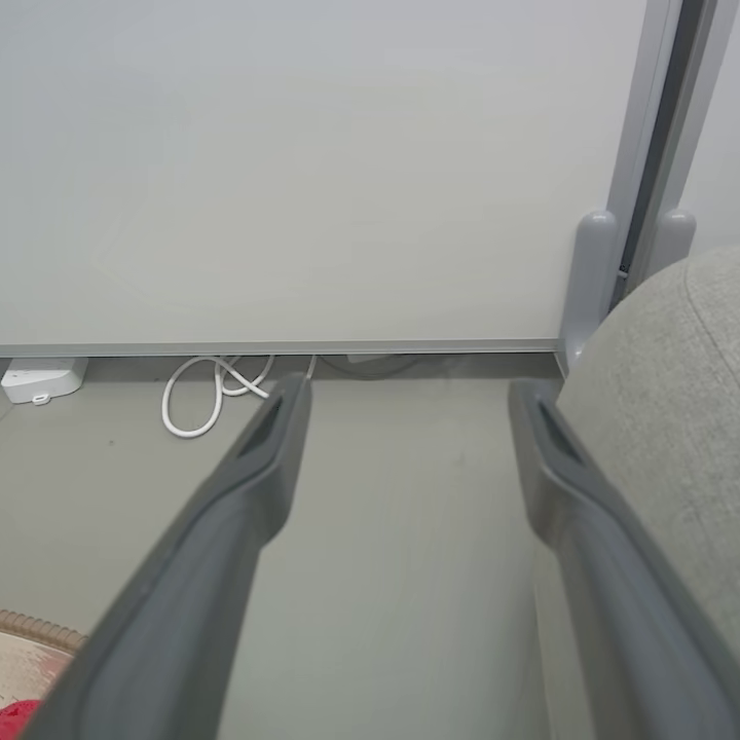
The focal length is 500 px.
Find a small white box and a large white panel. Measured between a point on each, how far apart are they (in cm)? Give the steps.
Small white box: pixel (42, 379), depth ~ 67.0 cm
Large white panel: pixel (201, 174), depth ~ 50.1 cm
Difference across the image ~ 36.2 cm
Depth difference = 67.0 - 50.1 = 16.9 cm
Straight-line distance = sqrt(difference across the image**2 + depth difference**2) = sqrt(36.2**2 + 16.9**2) = 40.0 cm
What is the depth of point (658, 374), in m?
0.208
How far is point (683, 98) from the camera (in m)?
0.451
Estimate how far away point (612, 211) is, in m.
0.520
